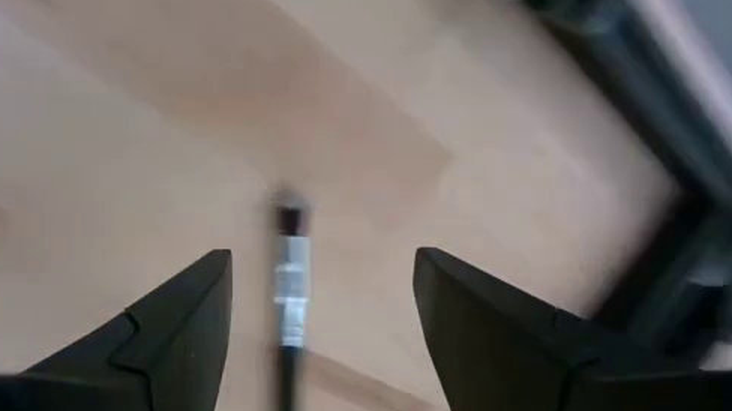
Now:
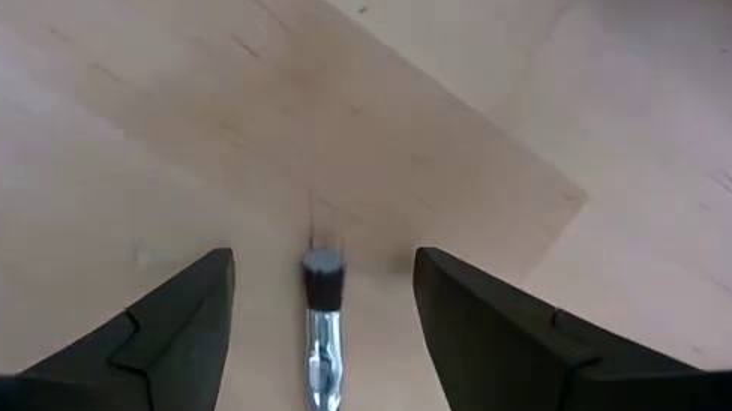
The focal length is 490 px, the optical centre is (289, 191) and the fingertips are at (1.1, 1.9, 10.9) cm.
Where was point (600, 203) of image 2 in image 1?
[461, 160]
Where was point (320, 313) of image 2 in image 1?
[292, 238]
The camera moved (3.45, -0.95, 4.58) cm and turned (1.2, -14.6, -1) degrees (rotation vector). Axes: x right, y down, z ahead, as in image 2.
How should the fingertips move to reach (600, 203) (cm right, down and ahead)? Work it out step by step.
In image 1: (461, 160)
Lens distortion: small
Without the rotation = (461, 160) rotated by (-1.2, 14.6, 1) degrees = (619, 171)
Parallax in y = 171 − 203 = -32 px
Pixels from centre = 171 − 191 = -20 px
Depth = (focal length × move down − pixels from centre × move ahead) ÷ parallax = (490 × (-0.95) − (-20) × 4.58) ÷ (-32) = (-465.5 − (-91.6)) ÷ (-32) = -373.9 ÷ (-32) = 11.7 cm
Right of the camera = (x − centre x) × depth ÷ focal length = (600 − 289) × 11.7 ÷ 490 = 7.4 cm
Down from the camera = (y − centre y) × depth ÷ focal length = (203 − 191) × 11.7 ÷ 490 = 0.3 cm
Offset = (right, down, depth) − fingertips = (7.4, 0.3, 11.7) − (1.1, 1.9, 10.9) = (6.3, -1.6, 0.8) cm
Is that point where the fingertips would close? no
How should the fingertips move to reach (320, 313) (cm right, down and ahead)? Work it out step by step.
In image 1: (292, 238)
Lens distortion: small
Without the rotation = (292, 238) rotated by (-1.2, 14.6, 1) degrees = (419, 251)
Parallax in x = 419 − 320 = 99 px
Pixels from centre = 419 − 289 = 130 px
Depth = (focal length × move right − pixels from centre × move ahead) ÷ parallax = (490 × 3.45 − 130 × 4.58) ÷ 99 = (1690.5 − 595.4) ÷ 99 = 1095.1 ÷ 99 = 11.1 cm
Right of the camera = (x − centre x) × depth ÷ focal length = (320 − 289) × 11.1 ÷ 490 = 0.7 cm
Down from the camera = (y − centre y) × depth ÷ focal length = (313 − 191) × 11.1 ÷ 490 = 2.8 cm
Offset = (right, down, depth) − fingertips = (0.7, 2.8, 11.1) − (1.1, 1.9, 10.9) = (-0.4, 0.9, 0.2) cm
Is that point where the fingertips would close? yes
